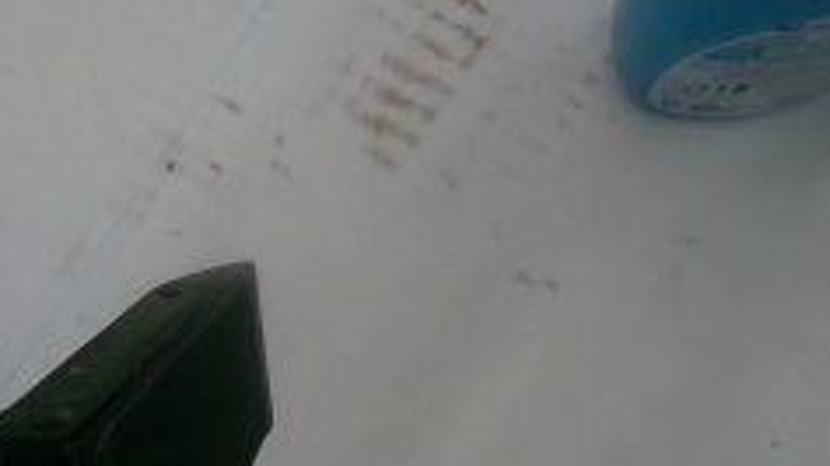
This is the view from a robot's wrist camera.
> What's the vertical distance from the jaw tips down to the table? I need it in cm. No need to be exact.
about 16 centimeters
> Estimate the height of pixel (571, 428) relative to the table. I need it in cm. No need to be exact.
about 0 centimeters
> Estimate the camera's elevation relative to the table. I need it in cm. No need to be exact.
about 28 centimeters
